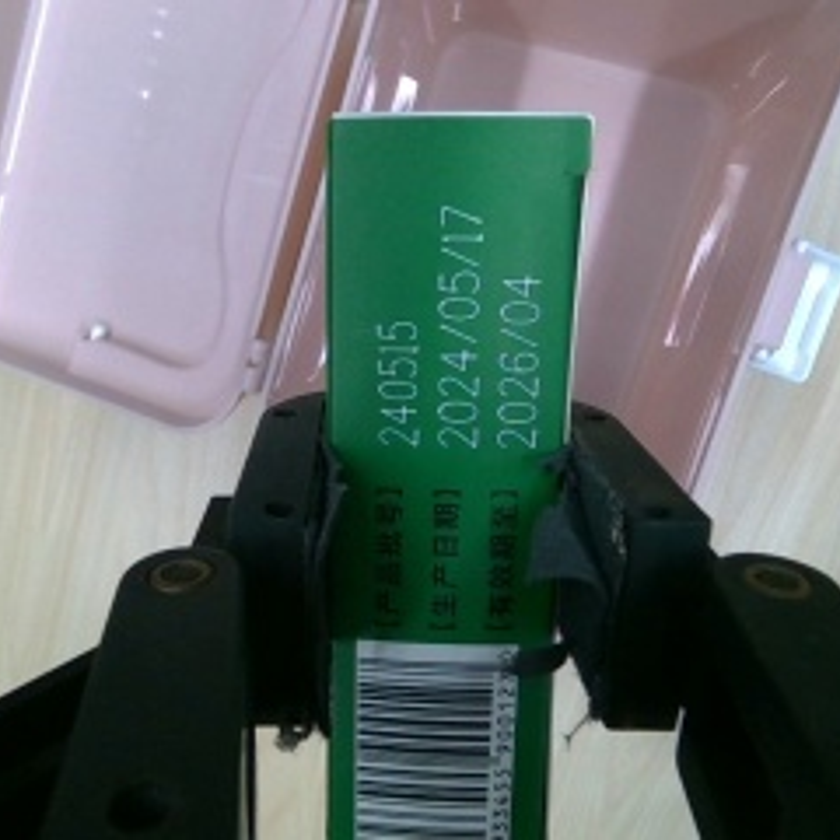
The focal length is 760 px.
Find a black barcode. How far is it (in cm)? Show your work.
Pixel: (435, 691)
Edges: (359, 739), (513, 744)
Span in the image = √((513 − 359)² + (744 − 739)²) = 154 px
Real span ≈ 1.9 cm
Distance = focal length × real span ÷ span in the image = 760 × 1.9 ÷ 154 = 9.4 cm
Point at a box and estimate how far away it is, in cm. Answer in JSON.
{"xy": [124, 274], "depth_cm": 32.4}
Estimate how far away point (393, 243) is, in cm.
8.8
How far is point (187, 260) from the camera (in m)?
0.315
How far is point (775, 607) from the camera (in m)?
0.068
